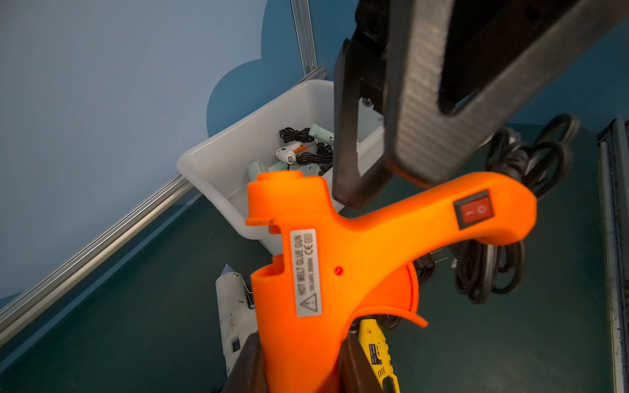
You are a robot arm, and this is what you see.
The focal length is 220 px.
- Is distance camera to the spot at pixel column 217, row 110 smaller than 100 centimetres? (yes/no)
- yes
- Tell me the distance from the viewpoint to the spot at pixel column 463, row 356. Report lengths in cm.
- 25.1 centimetres
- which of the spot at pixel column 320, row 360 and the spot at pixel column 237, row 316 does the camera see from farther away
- the spot at pixel column 237, row 316
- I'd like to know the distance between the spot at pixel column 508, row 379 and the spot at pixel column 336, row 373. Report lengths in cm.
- 28.8 centimetres
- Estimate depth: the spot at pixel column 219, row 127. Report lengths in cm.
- 51.2 centimetres
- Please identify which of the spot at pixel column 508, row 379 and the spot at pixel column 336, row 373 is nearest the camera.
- the spot at pixel column 336, row 373
